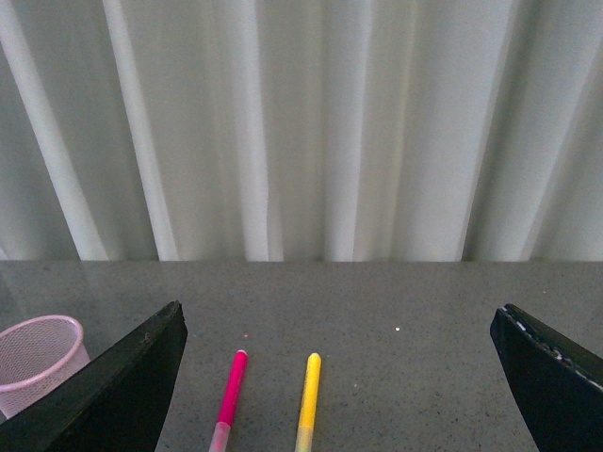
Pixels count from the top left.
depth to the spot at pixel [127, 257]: 27.2 in
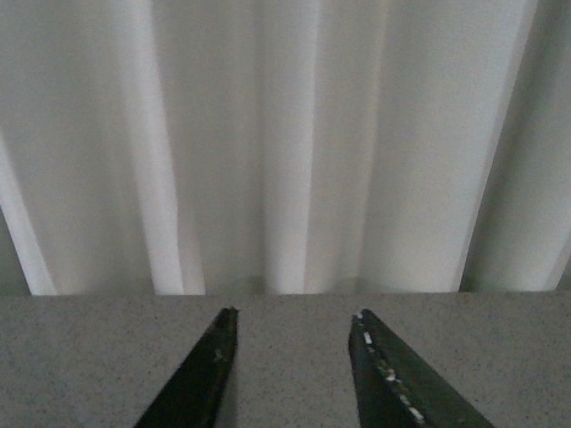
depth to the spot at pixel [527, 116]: 19.7 in
